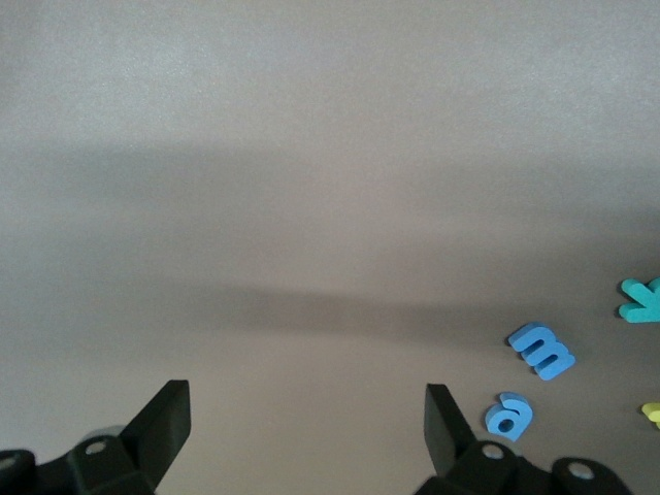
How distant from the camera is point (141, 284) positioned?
0.27 meters

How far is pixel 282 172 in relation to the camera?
236 millimetres

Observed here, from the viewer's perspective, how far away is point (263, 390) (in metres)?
0.28

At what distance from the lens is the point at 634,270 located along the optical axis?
23.3 cm

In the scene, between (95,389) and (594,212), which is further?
(95,389)

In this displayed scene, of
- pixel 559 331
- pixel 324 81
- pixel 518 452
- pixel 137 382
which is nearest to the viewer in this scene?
pixel 324 81

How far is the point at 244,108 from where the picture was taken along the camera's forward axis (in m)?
0.23

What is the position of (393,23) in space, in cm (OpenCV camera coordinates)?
(3.1, -11.9, 20.7)

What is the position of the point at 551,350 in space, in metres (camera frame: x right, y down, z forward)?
(0.135, 0.061, 0.245)

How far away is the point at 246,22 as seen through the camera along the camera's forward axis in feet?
0.70

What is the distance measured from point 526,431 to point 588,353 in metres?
0.07

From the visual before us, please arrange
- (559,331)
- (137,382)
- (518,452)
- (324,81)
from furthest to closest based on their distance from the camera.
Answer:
(137,382) → (518,452) → (559,331) → (324,81)

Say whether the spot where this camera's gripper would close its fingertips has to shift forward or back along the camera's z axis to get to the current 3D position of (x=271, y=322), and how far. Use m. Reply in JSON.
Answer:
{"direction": "forward", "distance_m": 0.102}

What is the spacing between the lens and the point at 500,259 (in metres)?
0.24

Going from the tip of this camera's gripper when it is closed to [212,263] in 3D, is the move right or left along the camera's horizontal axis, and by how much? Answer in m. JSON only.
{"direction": "left", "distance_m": 0.067}

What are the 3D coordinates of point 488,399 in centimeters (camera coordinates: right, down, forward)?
(10.5, 10.0, 26.8)

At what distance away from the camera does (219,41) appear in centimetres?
21.8

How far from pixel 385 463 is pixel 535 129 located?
246 mm

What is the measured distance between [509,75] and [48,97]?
0.26 m

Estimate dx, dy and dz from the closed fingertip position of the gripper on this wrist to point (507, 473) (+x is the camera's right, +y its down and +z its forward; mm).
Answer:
(53, -8, -68)

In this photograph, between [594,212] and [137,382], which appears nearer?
[594,212]

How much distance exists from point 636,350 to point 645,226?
8.0 cm

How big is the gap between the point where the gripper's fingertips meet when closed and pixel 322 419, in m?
0.14

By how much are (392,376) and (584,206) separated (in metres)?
0.16

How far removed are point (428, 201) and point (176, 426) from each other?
0.17 meters

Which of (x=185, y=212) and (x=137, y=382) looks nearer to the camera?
(x=185, y=212)

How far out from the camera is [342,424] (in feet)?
0.94
